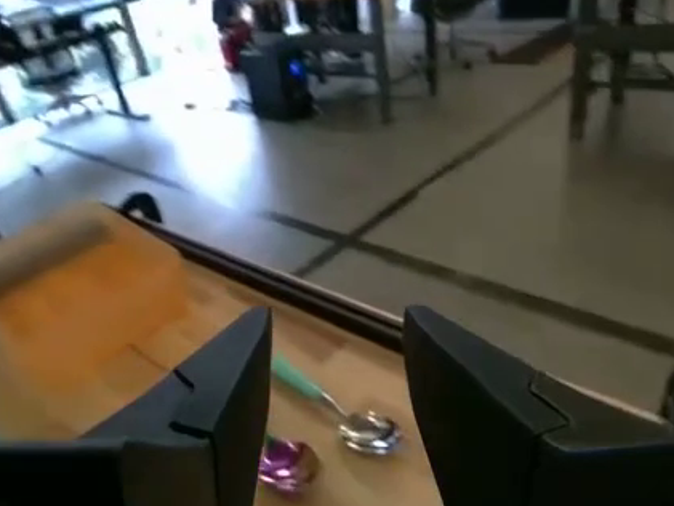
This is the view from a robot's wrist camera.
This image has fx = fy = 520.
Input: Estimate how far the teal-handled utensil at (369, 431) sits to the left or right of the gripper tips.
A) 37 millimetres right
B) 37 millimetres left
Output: A
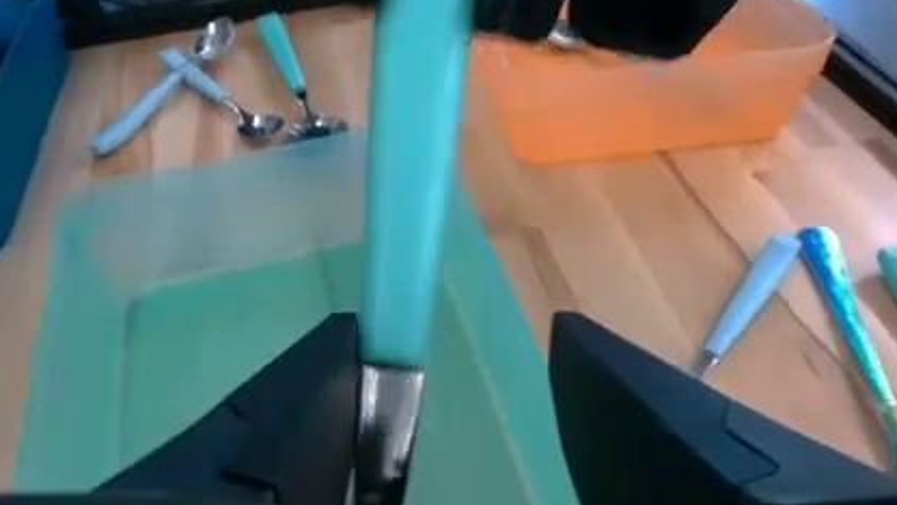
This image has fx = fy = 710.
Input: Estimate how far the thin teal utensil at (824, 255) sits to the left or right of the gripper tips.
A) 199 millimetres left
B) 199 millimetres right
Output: B
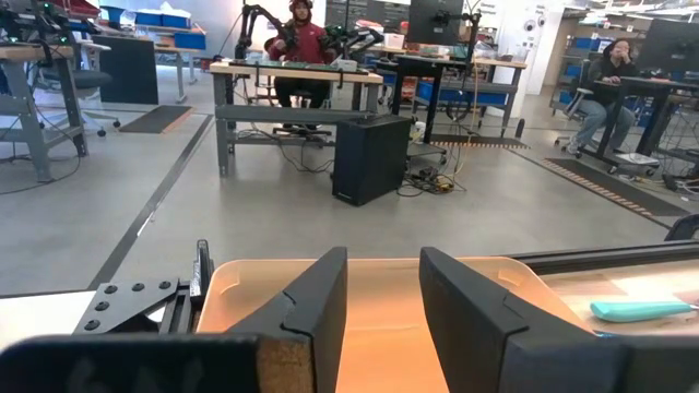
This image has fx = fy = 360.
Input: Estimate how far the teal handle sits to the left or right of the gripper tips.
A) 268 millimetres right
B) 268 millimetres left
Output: A
